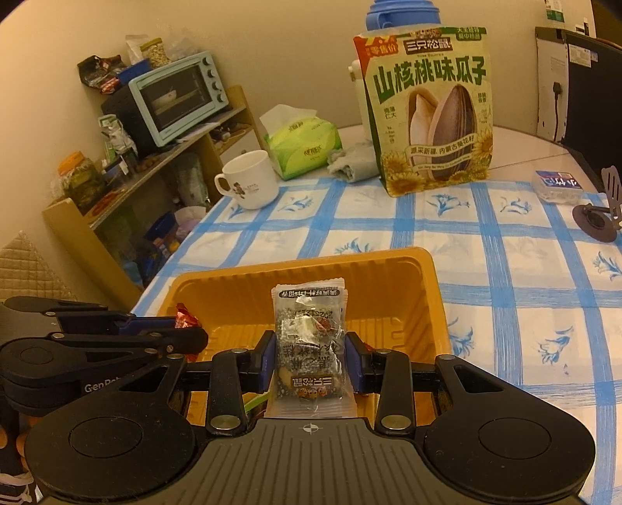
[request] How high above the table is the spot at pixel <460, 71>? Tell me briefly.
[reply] Measured up from the table, the spot at pixel <460, 71> is at 0.185 m.
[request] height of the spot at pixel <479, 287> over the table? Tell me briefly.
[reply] Measured up from the table, the spot at pixel <479, 287> is at 0.000 m.
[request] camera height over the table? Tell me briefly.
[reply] The lens's height over the table is 0.248 m.
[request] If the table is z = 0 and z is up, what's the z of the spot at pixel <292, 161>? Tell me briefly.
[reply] The spot at pixel <292, 161> is 0.036 m above the table.
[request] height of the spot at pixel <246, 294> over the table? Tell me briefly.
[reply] Measured up from the table, the spot at pixel <246, 294> is at 0.041 m.
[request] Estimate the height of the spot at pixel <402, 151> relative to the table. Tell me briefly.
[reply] Measured up from the table, the spot at pixel <402, 151> is at 0.076 m.
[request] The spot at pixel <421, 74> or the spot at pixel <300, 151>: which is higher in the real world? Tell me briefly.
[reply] The one that's higher is the spot at pixel <421, 74>.
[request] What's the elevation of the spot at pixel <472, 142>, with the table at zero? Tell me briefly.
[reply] Relative to the table, the height of the spot at pixel <472, 142> is 0.073 m.
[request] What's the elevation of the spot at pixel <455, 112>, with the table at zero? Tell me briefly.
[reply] The spot at pixel <455, 112> is 0.123 m above the table.
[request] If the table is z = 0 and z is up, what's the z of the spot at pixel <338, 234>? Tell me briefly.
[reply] Relative to the table, the height of the spot at pixel <338, 234> is 0.000 m.
